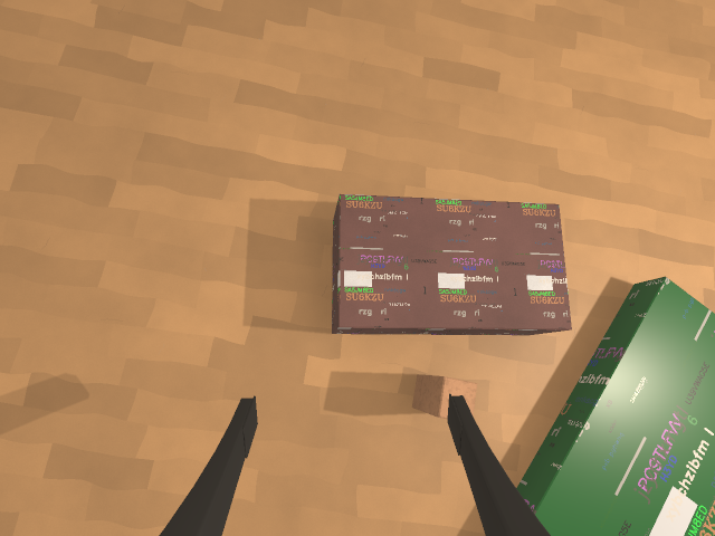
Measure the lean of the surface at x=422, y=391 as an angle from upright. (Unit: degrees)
Roughly 0 degrees
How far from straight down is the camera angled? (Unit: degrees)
Roughly 14 degrees
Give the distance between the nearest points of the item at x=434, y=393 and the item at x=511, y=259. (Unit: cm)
Roughly 3.0 cm
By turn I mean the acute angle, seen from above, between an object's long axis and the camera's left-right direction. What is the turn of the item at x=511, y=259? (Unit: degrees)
Roughly 0 degrees
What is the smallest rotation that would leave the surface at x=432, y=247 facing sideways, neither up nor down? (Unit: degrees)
Roughly 90 degrees
